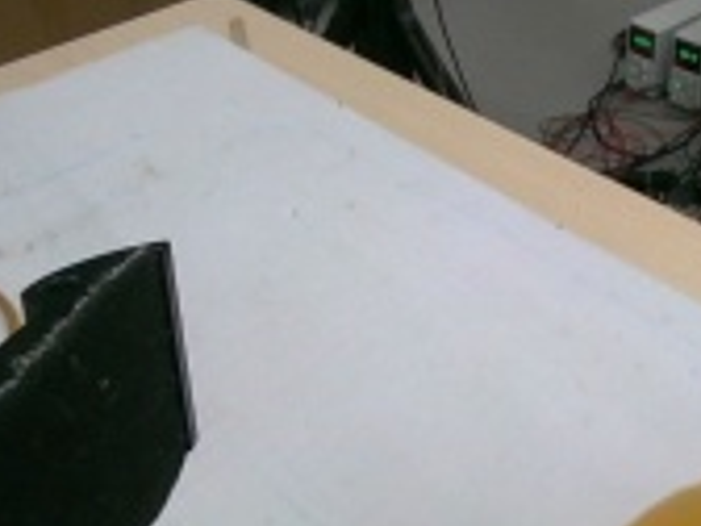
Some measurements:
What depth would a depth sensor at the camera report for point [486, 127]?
23.7 inches
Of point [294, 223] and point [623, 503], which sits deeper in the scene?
Point [294, 223]
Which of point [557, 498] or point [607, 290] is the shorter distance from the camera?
Point [557, 498]
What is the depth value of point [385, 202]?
20.4 inches
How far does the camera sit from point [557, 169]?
21.6 inches
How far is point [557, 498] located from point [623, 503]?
1.0 inches
